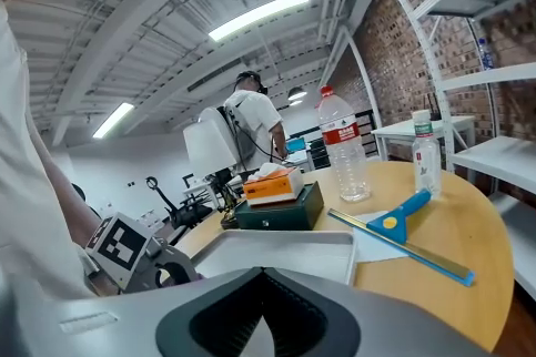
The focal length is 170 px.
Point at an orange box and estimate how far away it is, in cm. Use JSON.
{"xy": [280, 185], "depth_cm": 41.9}
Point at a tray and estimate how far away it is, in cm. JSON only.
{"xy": [324, 255], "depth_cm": 28.1}
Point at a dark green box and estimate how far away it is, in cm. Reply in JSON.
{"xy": [289, 215], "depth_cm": 40.0}
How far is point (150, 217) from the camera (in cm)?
329.7
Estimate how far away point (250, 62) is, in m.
2.96
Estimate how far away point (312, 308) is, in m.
0.07
